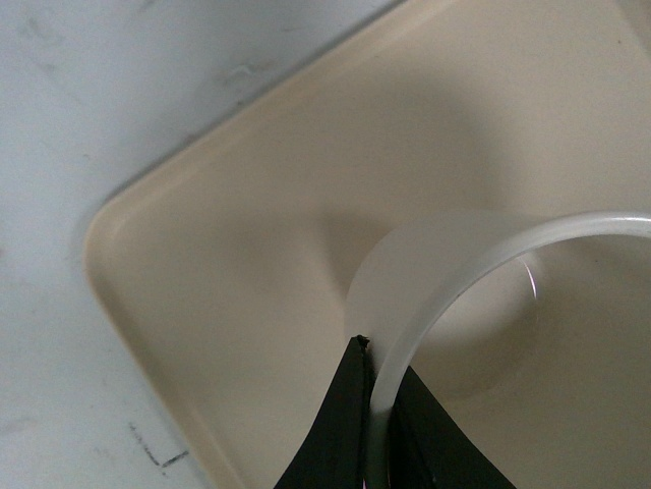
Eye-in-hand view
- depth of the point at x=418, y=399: 75 mm.
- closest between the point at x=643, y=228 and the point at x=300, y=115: The point at x=643, y=228.
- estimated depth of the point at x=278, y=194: 203 mm.
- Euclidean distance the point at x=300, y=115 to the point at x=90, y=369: 170 mm.
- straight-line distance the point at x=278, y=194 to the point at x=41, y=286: 134 mm.
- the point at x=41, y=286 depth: 211 mm.
